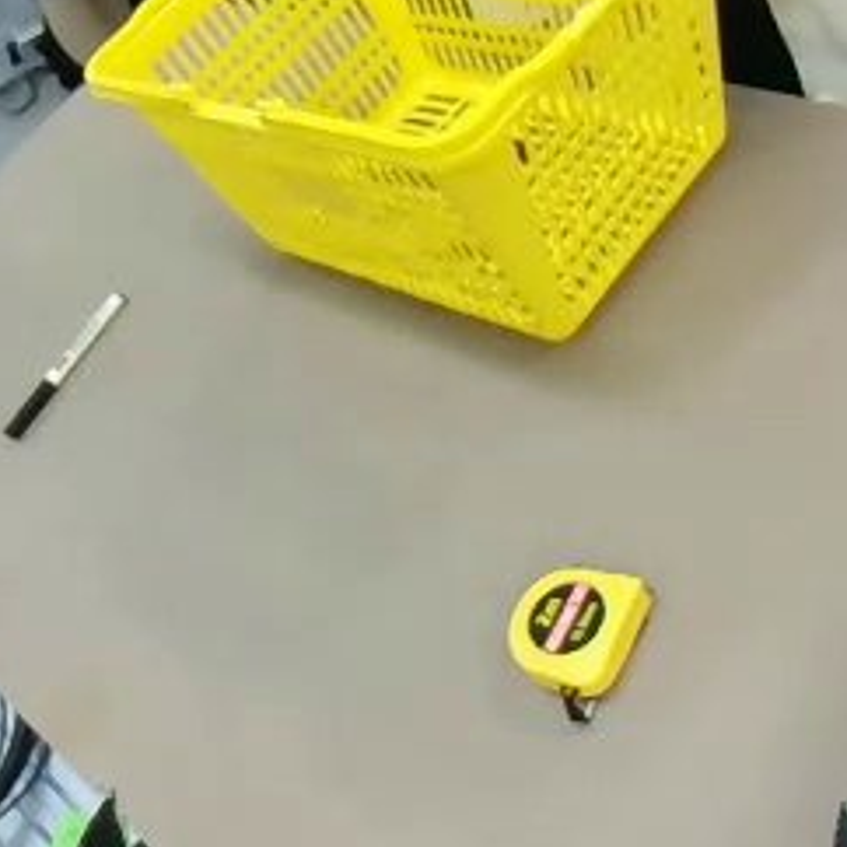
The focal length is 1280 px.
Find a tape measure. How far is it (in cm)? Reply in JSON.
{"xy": [575, 631], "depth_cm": 58.1}
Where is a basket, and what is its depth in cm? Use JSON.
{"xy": [435, 64], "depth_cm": 90.8}
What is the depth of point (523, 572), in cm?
67.4
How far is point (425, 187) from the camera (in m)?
0.629
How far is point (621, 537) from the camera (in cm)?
65.9
